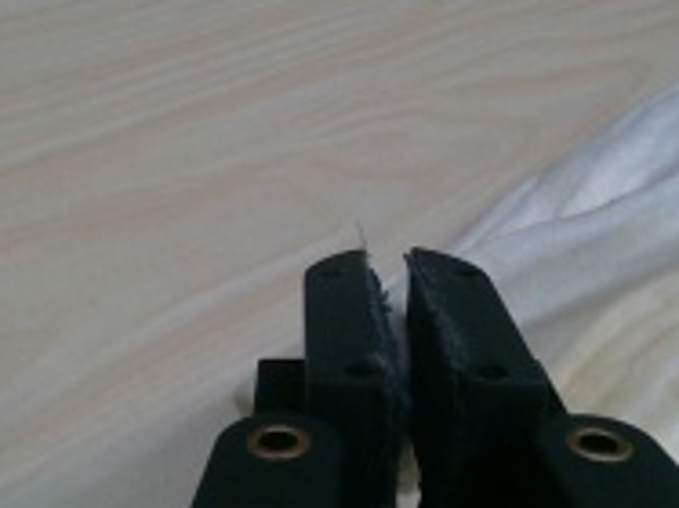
Say the depth of pixel [452, 357]. Report lengths in millimeters. A rough figure will do.
83 mm

Given pixel [161, 429] and pixel [139, 255], return the one farther from the camera.
pixel [139, 255]

distance from camera to pixel [292, 78]? Report lengths in millimeters. A rough figure will do.
233 mm

Find the distance between pixel [266, 114] and pixel [397, 92]. Report lengths in millimeters. A rough figure will do.
40 mm

